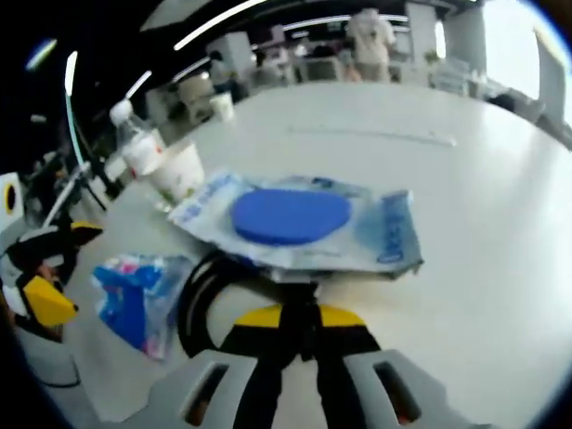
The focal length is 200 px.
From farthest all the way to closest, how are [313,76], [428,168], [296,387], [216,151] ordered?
[313,76]
[216,151]
[428,168]
[296,387]

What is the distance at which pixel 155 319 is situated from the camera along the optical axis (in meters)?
0.111

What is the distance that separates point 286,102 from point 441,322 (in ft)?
2.071

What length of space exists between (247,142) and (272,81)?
2622mm

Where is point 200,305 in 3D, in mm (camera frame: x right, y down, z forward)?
(-68, 70, 133)

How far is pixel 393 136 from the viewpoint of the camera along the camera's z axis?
25.9 centimetres

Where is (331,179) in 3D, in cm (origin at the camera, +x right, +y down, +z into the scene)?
(4.6, -3.6, 19.7)

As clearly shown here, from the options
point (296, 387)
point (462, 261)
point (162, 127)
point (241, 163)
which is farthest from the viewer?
point (162, 127)

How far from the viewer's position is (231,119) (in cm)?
55.8

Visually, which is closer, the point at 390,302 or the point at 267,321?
the point at 267,321

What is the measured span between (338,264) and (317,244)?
1.02 inches

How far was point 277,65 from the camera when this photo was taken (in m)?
2.330

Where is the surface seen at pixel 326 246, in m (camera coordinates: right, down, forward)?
(0.027, 0.022, 0.131)

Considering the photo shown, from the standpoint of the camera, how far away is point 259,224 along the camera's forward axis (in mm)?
158

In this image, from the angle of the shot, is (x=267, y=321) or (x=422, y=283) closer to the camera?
(x=267, y=321)

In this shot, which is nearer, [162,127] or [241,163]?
[241,163]

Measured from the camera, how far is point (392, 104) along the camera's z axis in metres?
0.378

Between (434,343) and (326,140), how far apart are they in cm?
28.6

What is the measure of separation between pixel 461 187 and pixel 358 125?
0.680ft

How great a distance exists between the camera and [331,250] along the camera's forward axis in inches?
4.97

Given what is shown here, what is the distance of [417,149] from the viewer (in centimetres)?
22.1

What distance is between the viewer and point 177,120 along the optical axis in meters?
3.853

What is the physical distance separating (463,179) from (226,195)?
282 mm
